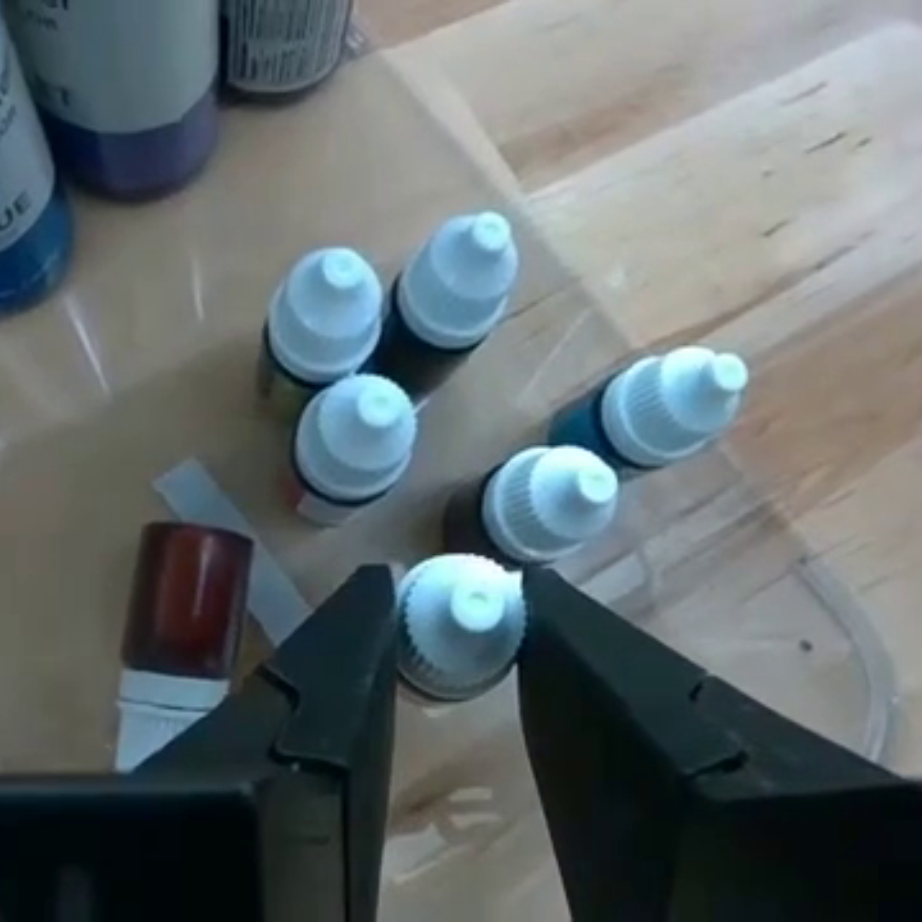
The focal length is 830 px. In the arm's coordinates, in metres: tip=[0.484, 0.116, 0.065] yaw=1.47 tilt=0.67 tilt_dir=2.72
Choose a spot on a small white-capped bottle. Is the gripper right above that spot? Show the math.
Small white-capped bottle: at (464, 618)
Going straight down, the gripper lands at: (383, 642)
Offset right in the image ≈ -0.006 m (measured in the arm's xy plane; from this camera angle, the point appears right of the landing spot)
Offset up in the image ≈ -0.002 m
Image right, in the arm's axes = (cos(yaw), sin(yaw)) = (cos(1.47), sin(1.47)) = (0.101, 0.995)
Image up, in the arm's axes = (-sin(yaw), cos(yaw)) = (-0.995, 0.101)
Move = offset right · image right + offset up · image up = -0.006 · (0.101, 0.995) + (-0.002) · (-0.995, 0.101) = (0.001, -0.006) m
Goal = tip + move = (0.484, 0.116) + (0.001, -0.006) = (0.485, 0.110) m
Distance to move = √(0.001² + (-0.006)²) = 0.006 m
Lined up (within 0.02 m)? 0.006 < 0.02, so yes
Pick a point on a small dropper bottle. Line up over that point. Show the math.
Small dropper bottle: at (452, 290)
Going straight down, the gripper lands at: (383, 642)
Offset right in the image ≈ 0.000 m
Offset up in the image ≈ 0.050 m
Image right, in the arm's axes = (cos(yaw), sin(yaw)) = (cos(1.47), sin(1.47)) = (0.101, 0.995)
Image up, in the arm's axes = (-sin(yaw), cos(yaw)) = (-0.995, 0.101)
Move = offset right · image right + offset up · image up = 0.000 · (0.101, 0.995) + 0.050 · (-0.995, 0.101) = (-0.050, 0.005) m
Goal = tip + move = (0.484, 0.116) + (-0.050, 0.005) = (0.434, 0.121) m
Distance to move = √((-0.050)² + 0.005²) = 0.050 m
Lined up before moving (within 0.02 m)? 0.050 ≥ 0.02, so no
